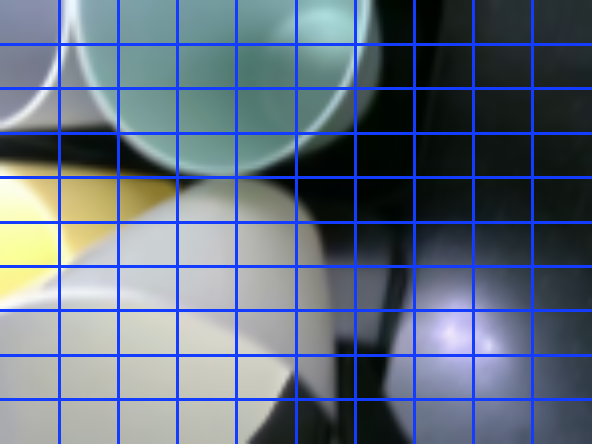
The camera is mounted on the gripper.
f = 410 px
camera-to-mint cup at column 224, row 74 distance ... 15.2 cm.
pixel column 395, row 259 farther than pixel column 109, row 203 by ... 2.9 cm.
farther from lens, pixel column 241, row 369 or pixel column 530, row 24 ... Pixel column 530, row 24.
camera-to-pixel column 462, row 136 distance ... 15.5 cm.
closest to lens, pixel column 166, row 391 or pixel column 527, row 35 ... Pixel column 166, row 391.
